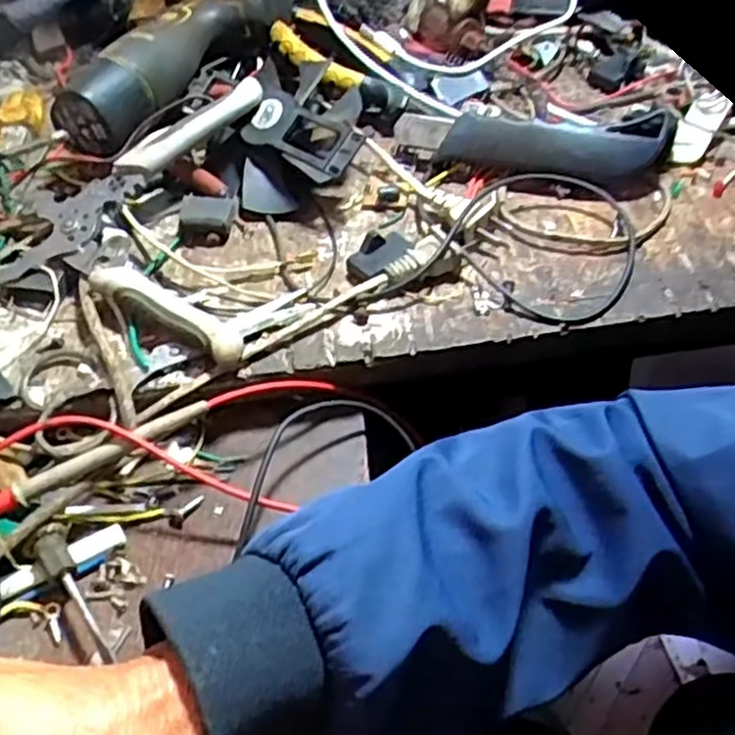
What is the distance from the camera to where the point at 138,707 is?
0.780 feet

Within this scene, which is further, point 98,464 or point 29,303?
point 29,303

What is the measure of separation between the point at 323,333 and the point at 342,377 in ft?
0.085

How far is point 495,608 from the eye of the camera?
29.1cm

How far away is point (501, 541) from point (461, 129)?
10.67 inches

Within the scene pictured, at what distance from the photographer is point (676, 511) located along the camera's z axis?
326mm

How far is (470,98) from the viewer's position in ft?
1.694

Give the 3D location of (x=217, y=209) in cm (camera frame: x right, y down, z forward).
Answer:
(-8.7, -9.2, 44.8)

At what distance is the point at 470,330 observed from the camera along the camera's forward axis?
40.0 cm

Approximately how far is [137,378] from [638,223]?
0.949 feet

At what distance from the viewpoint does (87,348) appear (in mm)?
406

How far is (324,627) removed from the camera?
256 mm

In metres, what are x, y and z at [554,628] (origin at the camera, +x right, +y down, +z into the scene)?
(0.077, 0.108, 0.320)

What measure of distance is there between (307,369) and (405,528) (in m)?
0.130

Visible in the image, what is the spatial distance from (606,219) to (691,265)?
0.185 ft

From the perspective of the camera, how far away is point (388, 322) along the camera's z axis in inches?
16.00

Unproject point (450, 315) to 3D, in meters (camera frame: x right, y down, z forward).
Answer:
(0.044, -0.028, 0.408)

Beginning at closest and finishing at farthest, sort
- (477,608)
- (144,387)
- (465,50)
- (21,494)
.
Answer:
(477,608) → (21,494) → (144,387) → (465,50)

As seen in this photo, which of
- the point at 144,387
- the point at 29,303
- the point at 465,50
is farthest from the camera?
the point at 465,50

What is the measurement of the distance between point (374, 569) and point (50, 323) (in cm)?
25.2

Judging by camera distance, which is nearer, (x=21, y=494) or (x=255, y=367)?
(x=21, y=494)

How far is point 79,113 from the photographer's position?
449mm
